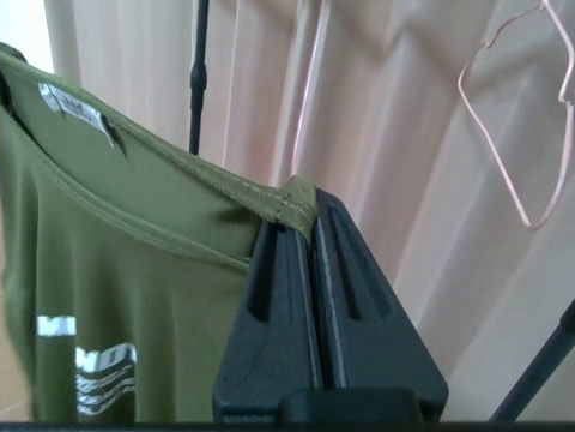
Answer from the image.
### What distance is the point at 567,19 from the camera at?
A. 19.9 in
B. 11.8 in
A

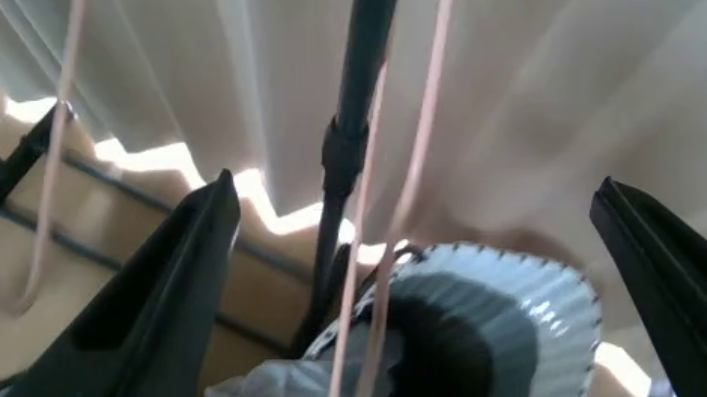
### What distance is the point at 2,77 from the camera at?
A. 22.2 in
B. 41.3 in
B

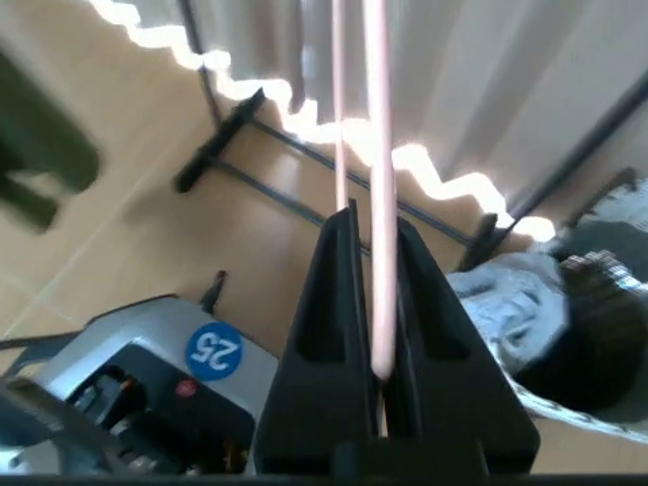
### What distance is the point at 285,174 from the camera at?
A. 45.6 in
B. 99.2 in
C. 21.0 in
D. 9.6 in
A

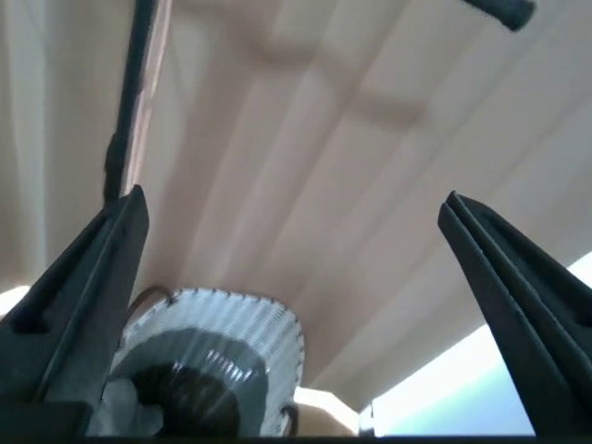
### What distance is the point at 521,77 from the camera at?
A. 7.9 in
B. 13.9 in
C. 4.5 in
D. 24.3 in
D

